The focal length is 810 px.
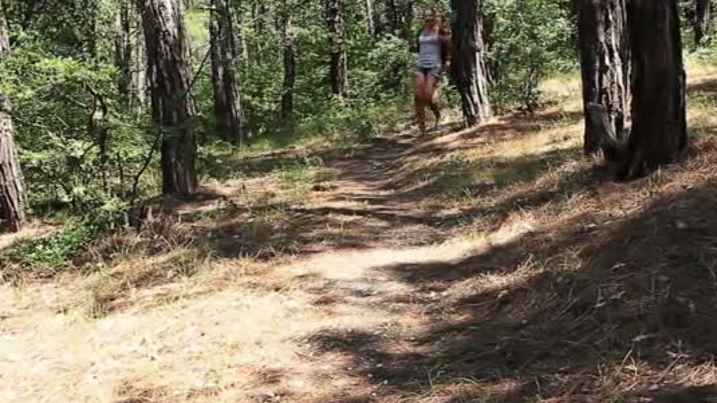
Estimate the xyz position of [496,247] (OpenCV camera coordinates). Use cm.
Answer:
(99, 33, 578)

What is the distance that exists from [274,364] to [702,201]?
8.88ft

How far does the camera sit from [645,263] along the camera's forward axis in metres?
4.29

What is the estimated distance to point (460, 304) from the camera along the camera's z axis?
4858 millimetres

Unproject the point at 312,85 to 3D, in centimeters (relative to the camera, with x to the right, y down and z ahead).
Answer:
(-158, -405, 2807)

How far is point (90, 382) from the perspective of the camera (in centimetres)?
430

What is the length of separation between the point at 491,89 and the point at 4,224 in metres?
7.90

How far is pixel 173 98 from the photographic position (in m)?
8.79

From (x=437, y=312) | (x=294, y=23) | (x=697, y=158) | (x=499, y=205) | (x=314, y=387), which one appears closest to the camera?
(x=314, y=387)

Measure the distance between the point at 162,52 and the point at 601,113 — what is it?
4.65 m

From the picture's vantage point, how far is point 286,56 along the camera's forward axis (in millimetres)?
24892

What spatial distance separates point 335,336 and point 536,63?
25.8 ft

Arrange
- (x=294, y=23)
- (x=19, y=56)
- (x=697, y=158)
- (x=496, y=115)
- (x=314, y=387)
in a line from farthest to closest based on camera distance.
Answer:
(x=294, y=23)
(x=496, y=115)
(x=19, y=56)
(x=697, y=158)
(x=314, y=387)

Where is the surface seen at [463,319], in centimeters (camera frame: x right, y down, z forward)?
(60, 67, 460)

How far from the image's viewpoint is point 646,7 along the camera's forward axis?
5829mm

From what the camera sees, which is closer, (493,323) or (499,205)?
(493,323)

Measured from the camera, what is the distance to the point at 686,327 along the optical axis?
11.6ft

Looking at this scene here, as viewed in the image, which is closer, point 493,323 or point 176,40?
point 493,323

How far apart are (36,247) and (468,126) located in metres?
6.07

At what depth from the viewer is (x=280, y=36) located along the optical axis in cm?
2502

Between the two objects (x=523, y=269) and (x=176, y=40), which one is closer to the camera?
(x=523, y=269)

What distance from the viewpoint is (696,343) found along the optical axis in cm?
337

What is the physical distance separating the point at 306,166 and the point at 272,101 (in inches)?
665
